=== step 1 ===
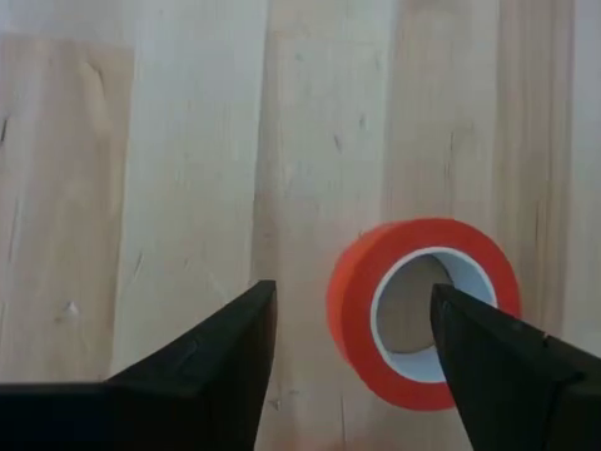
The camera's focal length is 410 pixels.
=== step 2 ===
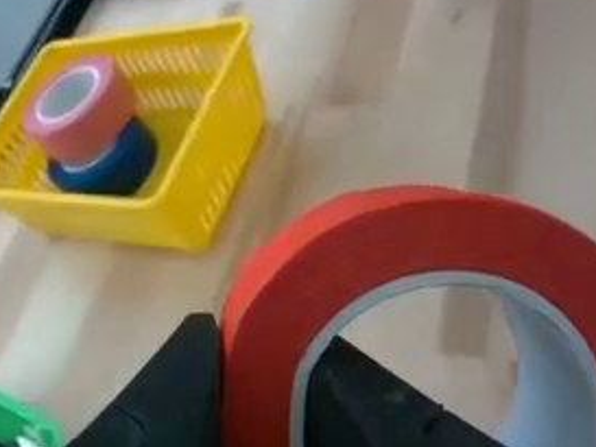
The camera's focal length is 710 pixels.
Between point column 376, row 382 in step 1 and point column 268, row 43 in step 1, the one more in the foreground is point column 376, row 382 in step 1.
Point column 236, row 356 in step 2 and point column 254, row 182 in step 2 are 12.5 inches apart.
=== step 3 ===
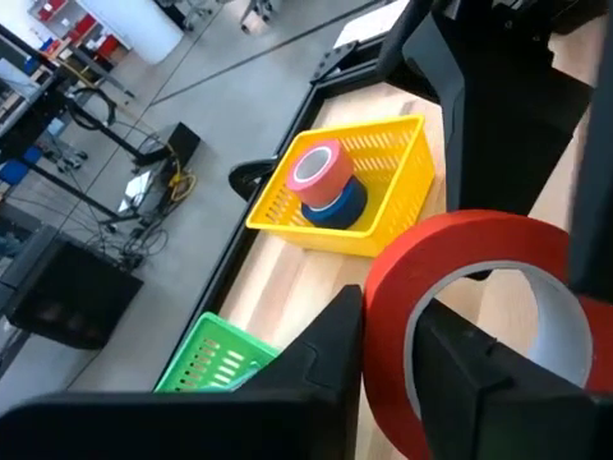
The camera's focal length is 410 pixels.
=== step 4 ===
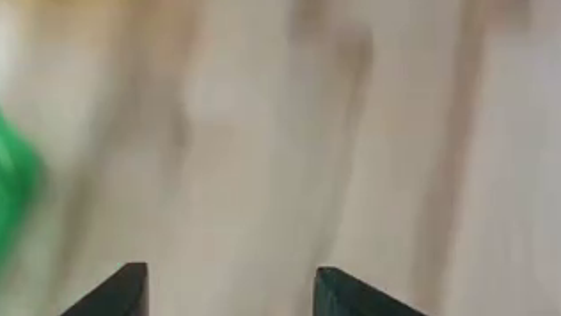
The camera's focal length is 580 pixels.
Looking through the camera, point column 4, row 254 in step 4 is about 11.0 inches away.
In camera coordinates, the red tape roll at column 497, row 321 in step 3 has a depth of 10.4 inches.
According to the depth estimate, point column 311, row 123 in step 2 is 16.4 inches from the camera.
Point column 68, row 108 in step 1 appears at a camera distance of 6.0 inches.
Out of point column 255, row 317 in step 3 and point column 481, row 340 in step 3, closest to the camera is point column 481, row 340 in step 3.
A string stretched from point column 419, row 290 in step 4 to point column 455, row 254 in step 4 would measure 0.7 inches.
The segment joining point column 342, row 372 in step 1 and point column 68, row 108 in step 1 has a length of 5.9 inches.
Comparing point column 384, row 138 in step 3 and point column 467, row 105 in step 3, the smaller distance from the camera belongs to point column 467, row 105 in step 3.
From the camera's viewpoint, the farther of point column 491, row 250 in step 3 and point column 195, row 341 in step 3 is point column 195, row 341 in step 3.
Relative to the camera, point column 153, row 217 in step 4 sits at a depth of 10.2 inches.
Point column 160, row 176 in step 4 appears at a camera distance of 10.4 inches.
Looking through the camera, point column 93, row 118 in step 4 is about 11.5 inches away.
